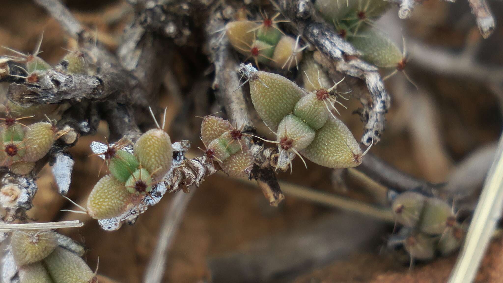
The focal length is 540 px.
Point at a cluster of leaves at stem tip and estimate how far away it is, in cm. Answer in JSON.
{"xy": [131, 174], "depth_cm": 5.3}
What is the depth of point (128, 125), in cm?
6.5
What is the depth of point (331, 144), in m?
0.056
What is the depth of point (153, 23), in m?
0.072
